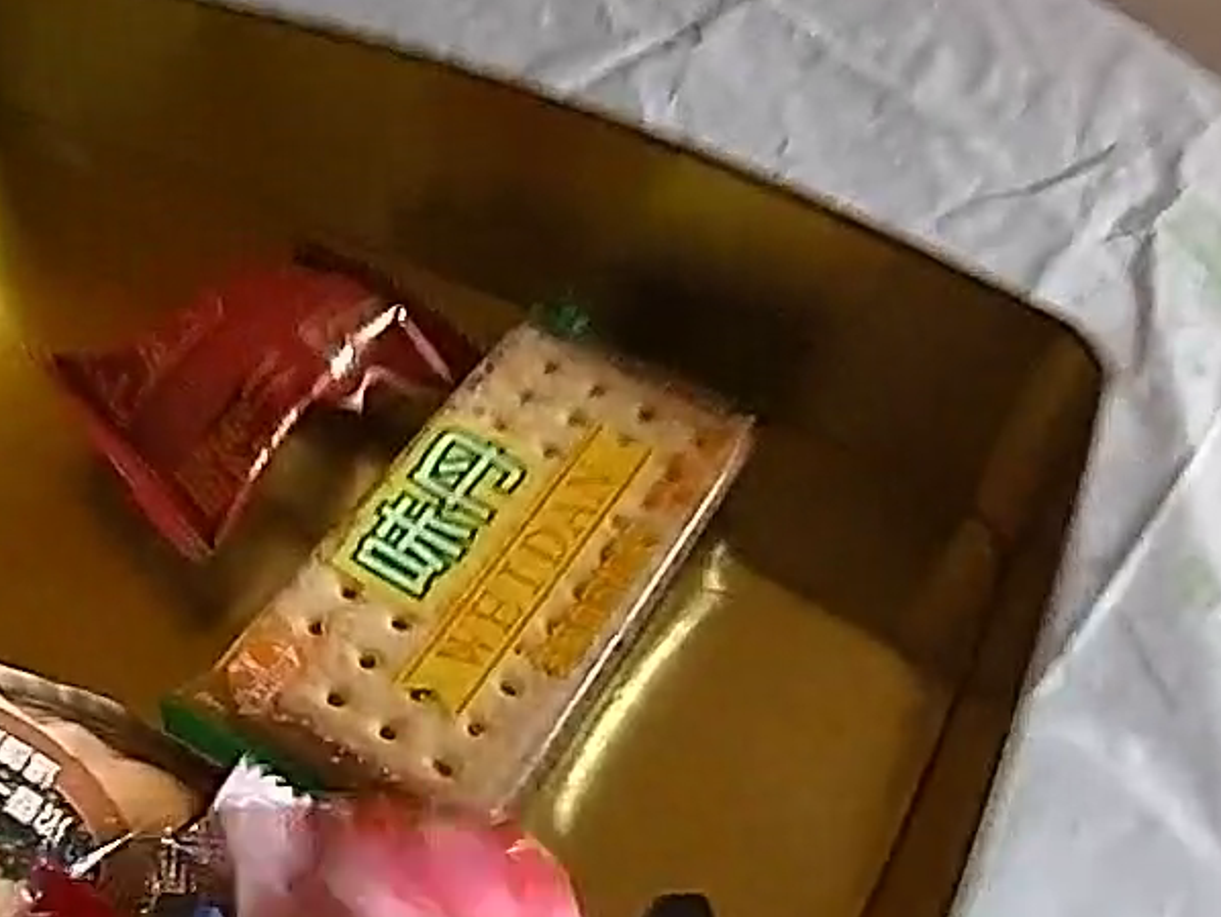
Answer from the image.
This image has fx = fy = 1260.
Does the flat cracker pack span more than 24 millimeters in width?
Yes
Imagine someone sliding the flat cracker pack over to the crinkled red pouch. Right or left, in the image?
left
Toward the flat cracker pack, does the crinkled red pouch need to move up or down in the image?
down
